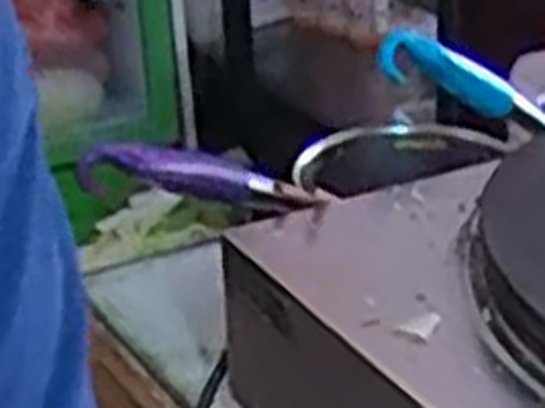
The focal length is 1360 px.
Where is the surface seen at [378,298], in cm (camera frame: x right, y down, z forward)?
(5.5, 4.9, 70.0)

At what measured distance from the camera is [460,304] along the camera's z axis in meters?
0.696

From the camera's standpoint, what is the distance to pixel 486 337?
66.8 cm

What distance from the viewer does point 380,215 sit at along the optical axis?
79.1 cm

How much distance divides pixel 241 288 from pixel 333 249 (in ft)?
0.182

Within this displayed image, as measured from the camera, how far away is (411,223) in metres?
0.779

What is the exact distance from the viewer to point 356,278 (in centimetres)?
72.5

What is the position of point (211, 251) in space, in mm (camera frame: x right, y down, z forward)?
(-40, 32, 909)

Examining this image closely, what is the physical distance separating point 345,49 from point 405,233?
1388mm

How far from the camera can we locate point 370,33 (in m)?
2.091

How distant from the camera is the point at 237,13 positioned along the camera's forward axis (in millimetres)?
1952

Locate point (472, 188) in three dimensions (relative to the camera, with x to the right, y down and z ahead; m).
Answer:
(0.118, -0.009, 0.796)

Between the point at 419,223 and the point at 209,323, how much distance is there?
0.193 meters

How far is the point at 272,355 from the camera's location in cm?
74.0

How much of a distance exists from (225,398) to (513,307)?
22.1 cm

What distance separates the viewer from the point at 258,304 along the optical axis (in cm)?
74.3

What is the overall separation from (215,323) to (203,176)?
0.477 feet

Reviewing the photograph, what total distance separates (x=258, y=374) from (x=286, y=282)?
6.8cm
